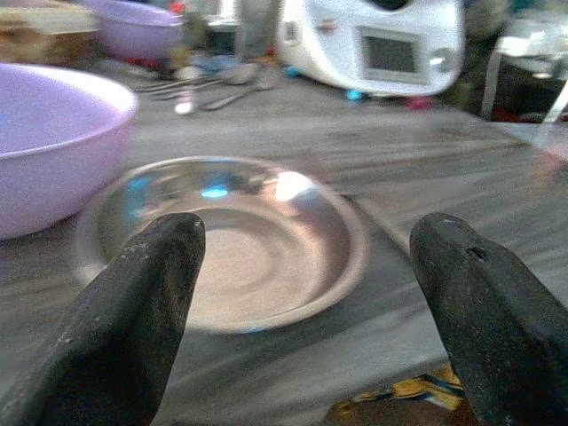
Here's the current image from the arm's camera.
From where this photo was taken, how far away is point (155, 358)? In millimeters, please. about 67 mm
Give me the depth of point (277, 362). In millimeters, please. about 158 mm
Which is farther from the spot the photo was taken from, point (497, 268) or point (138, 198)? point (138, 198)
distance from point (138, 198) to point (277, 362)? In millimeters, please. about 123 mm
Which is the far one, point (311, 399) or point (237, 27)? point (237, 27)
